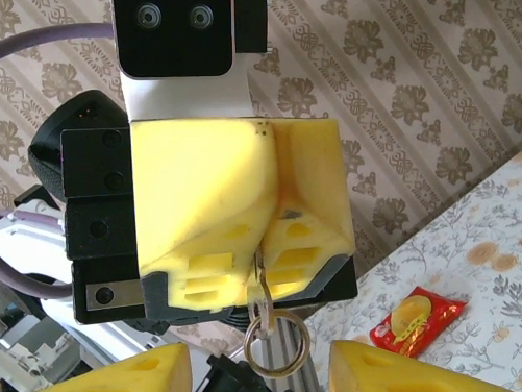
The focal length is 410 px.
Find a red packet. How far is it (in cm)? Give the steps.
Location: (422, 316)
Edge pixels: (401, 303), (434, 338)
Size in pixels = √((434 - 401)² + (338 - 303)²) = 48 px
Real size ≈ 5.8 cm
Depth = focal length · real size / size in pixels = 410 · 5.8 / 48 = 49.5 cm
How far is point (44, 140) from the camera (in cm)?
20.7
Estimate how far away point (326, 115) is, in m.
0.695
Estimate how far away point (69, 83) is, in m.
0.667
